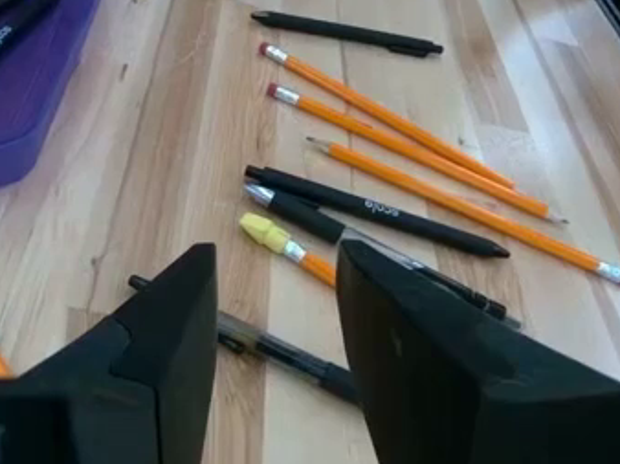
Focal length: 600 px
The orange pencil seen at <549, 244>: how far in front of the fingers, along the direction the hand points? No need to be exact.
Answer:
The gripper's remaining advance to be level with the orange pencil seen at <549, 244> is 19 cm.
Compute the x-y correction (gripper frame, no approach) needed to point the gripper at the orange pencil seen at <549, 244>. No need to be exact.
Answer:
The sideways and vertical offset from the gripper's axis to the orange pencil seen at <549, 244> is 16 cm right and 10 cm down.
